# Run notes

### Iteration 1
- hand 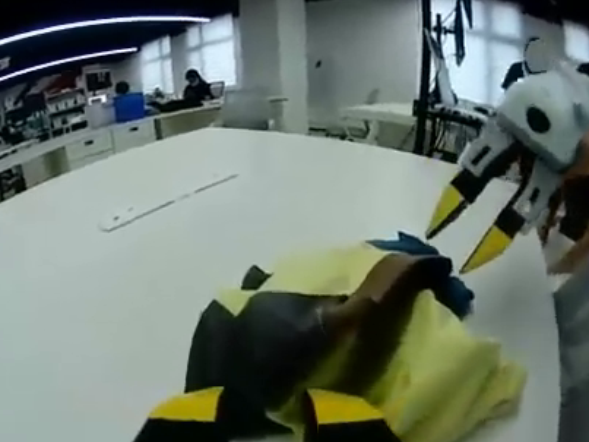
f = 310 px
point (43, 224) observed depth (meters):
0.442

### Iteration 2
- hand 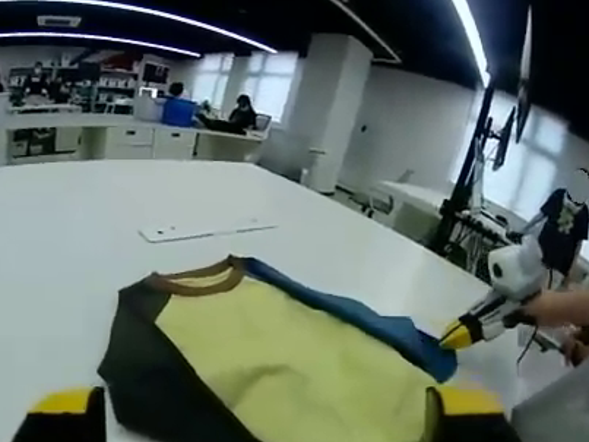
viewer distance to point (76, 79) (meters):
4.239

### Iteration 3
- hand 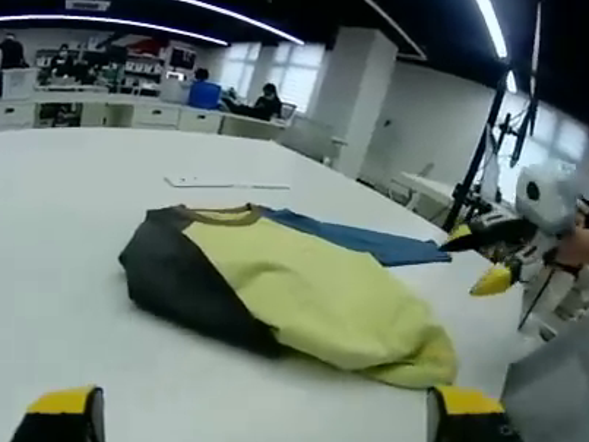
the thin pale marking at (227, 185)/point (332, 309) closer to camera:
point (332, 309)

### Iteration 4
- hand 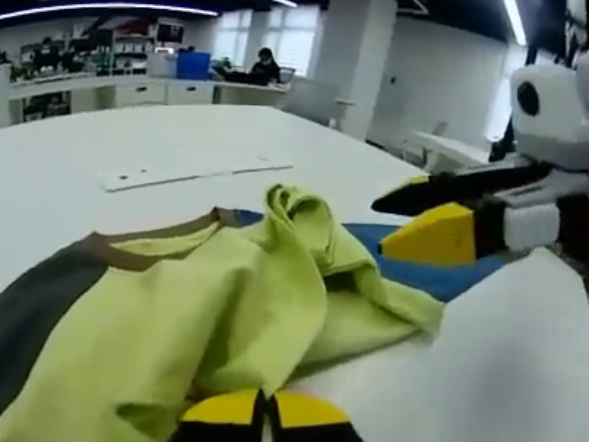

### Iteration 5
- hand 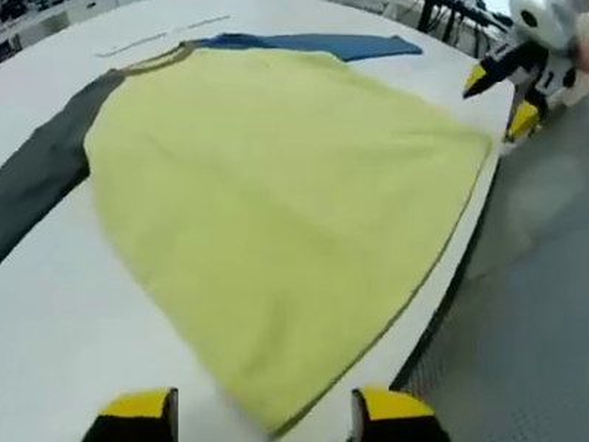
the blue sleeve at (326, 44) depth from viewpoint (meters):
0.443

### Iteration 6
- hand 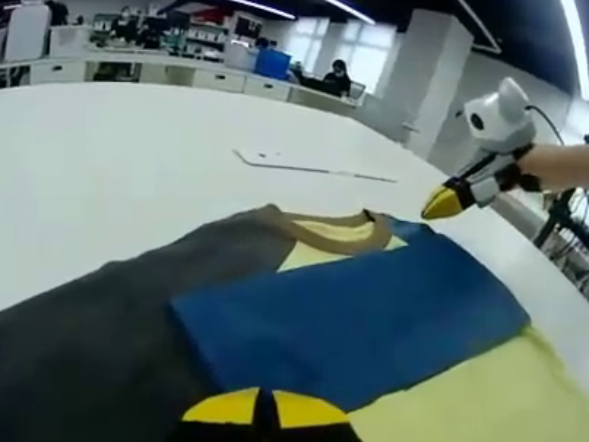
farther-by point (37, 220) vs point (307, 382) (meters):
0.038
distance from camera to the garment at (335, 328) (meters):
0.167
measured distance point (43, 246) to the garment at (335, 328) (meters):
0.193
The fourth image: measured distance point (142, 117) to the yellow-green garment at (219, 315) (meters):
0.691
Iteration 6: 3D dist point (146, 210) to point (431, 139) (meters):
4.638
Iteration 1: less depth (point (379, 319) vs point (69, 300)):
point (379, 319)
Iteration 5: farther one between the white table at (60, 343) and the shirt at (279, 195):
shirt
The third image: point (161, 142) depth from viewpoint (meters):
0.824
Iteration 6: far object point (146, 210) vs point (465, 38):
point (465, 38)
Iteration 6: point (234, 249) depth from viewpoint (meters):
0.202
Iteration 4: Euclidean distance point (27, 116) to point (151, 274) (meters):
4.809
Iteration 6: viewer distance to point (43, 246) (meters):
0.151
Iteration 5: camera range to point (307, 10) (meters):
0.641
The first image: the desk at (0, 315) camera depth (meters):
0.225
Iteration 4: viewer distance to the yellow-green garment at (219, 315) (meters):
0.152
